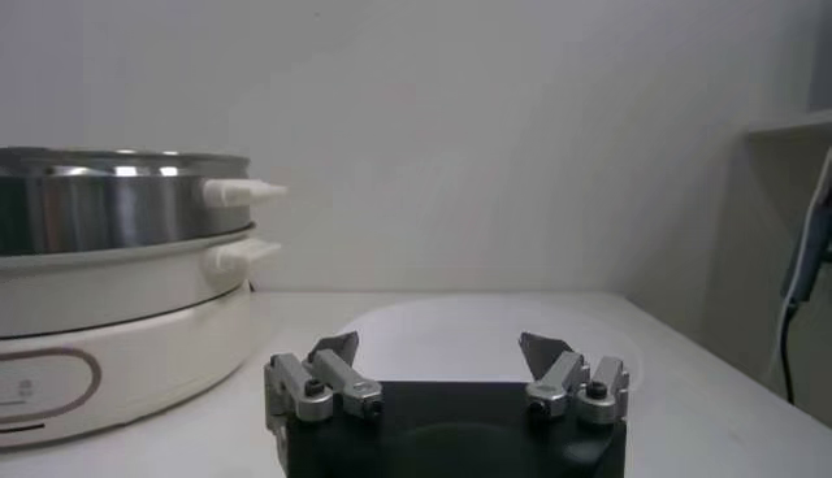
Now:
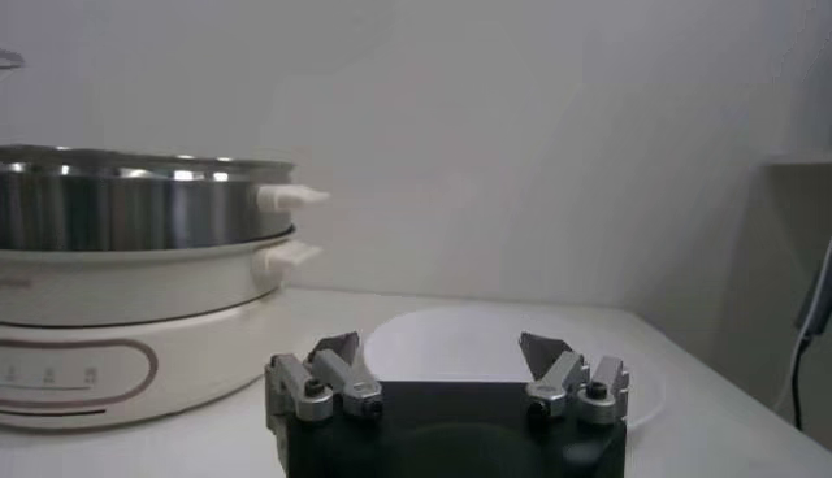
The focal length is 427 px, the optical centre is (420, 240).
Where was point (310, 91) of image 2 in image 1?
[274, 88]
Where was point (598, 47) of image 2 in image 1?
[565, 26]
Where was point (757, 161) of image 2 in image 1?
[733, 133]
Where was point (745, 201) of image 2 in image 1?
[724, 175]
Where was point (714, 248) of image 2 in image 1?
[696, 224]
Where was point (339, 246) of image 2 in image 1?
[315, 245]
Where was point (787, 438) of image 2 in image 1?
[771, 408]
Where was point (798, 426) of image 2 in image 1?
[790, 396]
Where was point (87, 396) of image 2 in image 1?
[24, 412]
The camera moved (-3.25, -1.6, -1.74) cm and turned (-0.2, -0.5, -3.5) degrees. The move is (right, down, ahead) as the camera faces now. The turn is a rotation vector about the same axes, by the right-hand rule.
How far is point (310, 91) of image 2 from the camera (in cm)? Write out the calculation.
In image 1: (274, 88)
Lens distortion: small
With the camera's turn undone = (274, 88) rotated by (0.2, 0.5, 3.5) degrees = (288, 78)
Shift in x = 288 - 310 = -22 px
Pixels from centre = 288 - 420 = -132 px
Depth = (focal length × move right - pixels from centre × move ahead) / shift = (427 × (-3.25) - (-132) × (-1.74)) / (-22) = (-1387.75 - 229.68) / (-22) = -1617.43 / (-22) = 73.5 cm
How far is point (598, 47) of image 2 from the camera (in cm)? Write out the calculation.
In image 1: (565, 26)
Lens distortion: small
With the camera's turn undone = (565, 26) rotated by (0.2, 0.5, 3.5) degrees = (582, 33)
Shift in x = 582 - 598 = -16 px
Pixels from centre = 582 - 420 = 162 px
Depth = (focal length × move right - pixels from centre × move ahead) / shift = (427 × (-3.25) - 162 × (-1.74)) / (-16) = (-1387.75 - (-281.88)) / (-16) = -1105.87 / (-16) = 69.1 cm
